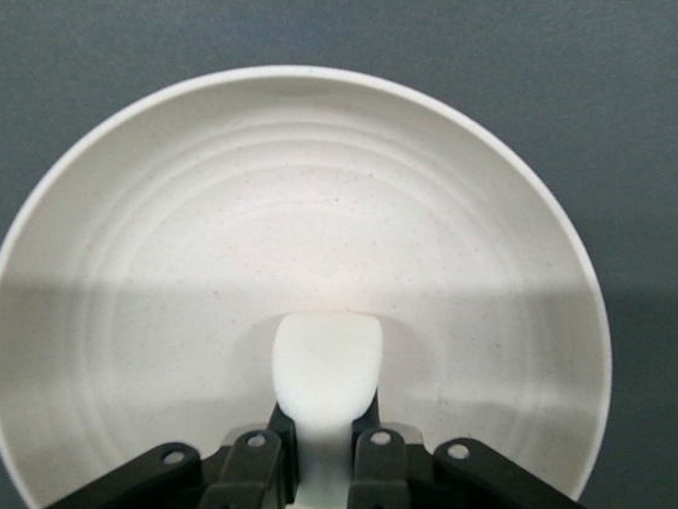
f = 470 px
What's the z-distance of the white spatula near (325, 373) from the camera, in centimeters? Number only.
13.5
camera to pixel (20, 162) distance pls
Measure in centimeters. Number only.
17.0
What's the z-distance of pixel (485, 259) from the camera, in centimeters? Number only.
15.7
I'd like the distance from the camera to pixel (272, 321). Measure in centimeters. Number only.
16.9
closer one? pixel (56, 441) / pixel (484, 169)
pixel (484, 169)
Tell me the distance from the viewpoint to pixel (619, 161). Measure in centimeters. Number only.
15.5
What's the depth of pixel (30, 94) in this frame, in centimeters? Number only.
16.5
